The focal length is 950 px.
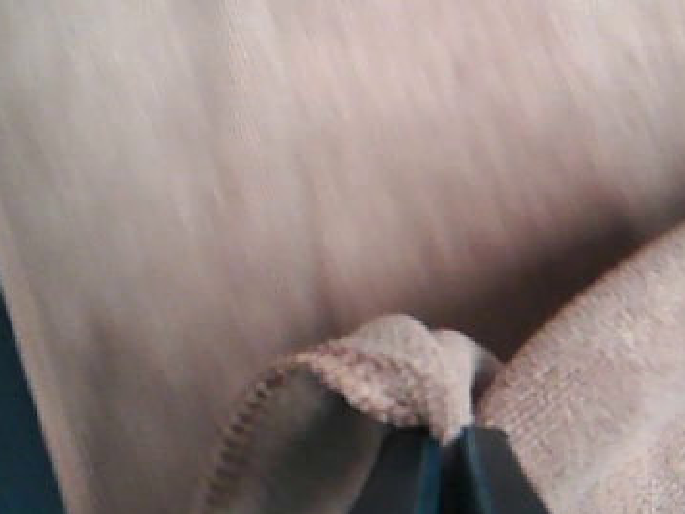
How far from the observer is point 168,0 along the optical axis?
0.220 metres

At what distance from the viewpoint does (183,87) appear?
0.717 feet

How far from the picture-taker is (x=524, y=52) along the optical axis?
26.0 cm

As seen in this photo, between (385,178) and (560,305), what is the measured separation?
61 millimetres

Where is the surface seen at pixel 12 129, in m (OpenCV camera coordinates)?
(-0.067, -0.026, 0.202)

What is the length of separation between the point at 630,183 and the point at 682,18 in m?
0.061

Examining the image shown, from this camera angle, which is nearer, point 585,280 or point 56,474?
point 56,474

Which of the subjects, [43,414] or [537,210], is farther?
[537,210]

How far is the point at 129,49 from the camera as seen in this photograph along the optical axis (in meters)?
0.215

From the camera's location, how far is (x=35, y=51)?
207 millimetres

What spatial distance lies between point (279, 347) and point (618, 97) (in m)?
0.128

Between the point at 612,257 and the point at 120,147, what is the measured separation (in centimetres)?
13.6

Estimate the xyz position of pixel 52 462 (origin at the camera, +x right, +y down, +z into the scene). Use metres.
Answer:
(-0.057, 0.041, 0.196)

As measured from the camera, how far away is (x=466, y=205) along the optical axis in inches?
9.65

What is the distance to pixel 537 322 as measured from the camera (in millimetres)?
250

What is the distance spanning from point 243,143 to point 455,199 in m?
0.057

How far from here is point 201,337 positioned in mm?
212

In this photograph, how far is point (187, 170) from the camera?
216 mm

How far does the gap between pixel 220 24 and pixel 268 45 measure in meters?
0.012

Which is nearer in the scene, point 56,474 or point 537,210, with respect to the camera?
point 56,474

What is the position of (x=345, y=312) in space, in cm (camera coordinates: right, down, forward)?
(0.1, 1.3, 22.7)
